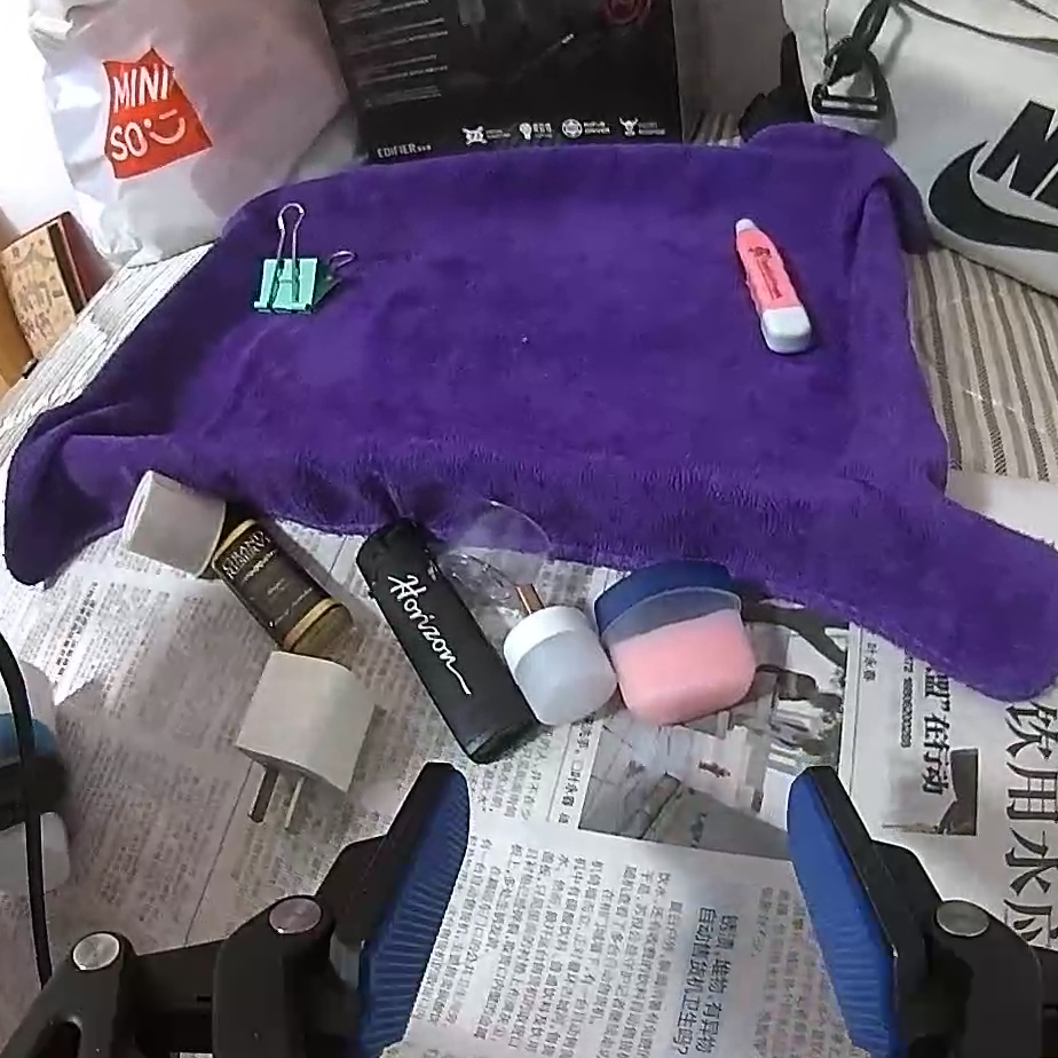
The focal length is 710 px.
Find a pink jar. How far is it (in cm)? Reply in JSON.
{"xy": [684, 653], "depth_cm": 16.6}
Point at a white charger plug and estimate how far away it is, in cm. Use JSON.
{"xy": [306, 727], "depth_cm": 15.8}
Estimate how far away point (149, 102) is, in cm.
25.7
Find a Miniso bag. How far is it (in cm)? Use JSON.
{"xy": [157, 109], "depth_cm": 26.1}
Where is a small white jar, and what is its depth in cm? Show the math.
Position in the image: (558, 670)
Endpoints: (532, 613), (585, 718)
Size in the image = √((585 − 532)² + (718 − 613)²) = 118 px
Actual size ≈ 2.9 cm
Distance = focal length × actual size ÷ size in the image = 710 × 2.9 ÷ 118 = 17.4 cm
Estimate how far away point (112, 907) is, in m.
0.153
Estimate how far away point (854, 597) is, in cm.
17.3
